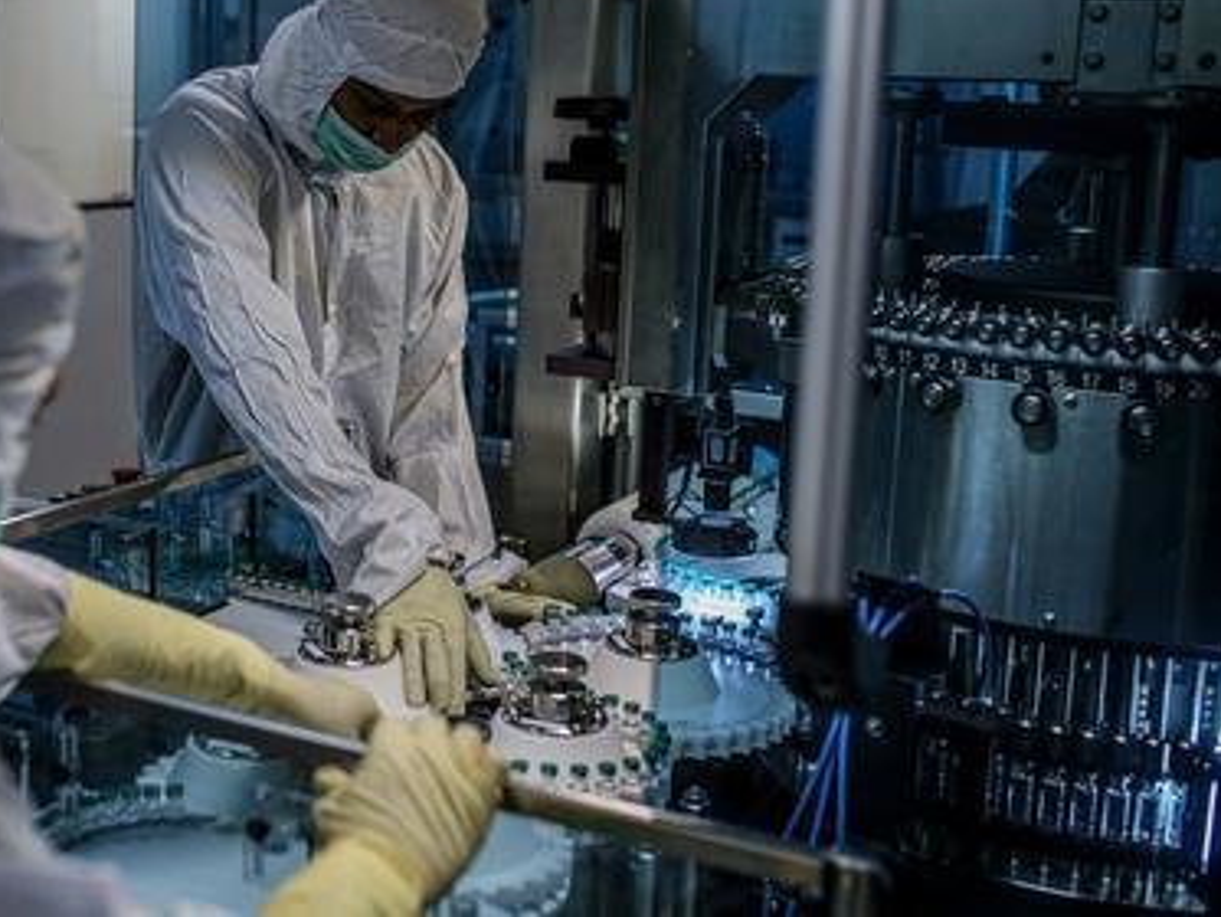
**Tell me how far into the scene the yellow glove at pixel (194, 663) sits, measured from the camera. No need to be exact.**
235 centimeters

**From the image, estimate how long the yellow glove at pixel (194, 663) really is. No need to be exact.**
29 centimeters

